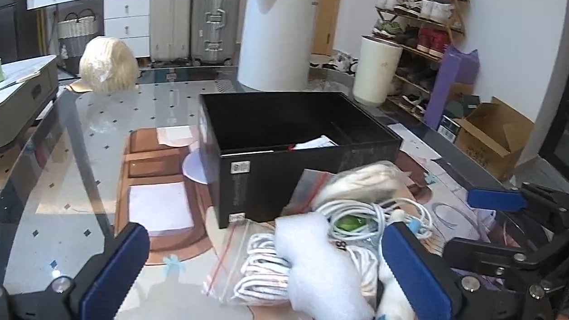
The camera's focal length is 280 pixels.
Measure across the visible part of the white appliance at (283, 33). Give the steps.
True size ≈ 13.3 cm
Edge pixels: (243, 28), (313, 38)
Size in pixels = √((313 - 243)² + (38 - 28)²) = 71 px
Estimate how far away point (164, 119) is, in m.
0.383
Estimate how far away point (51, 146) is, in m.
0.292
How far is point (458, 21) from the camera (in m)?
1.274
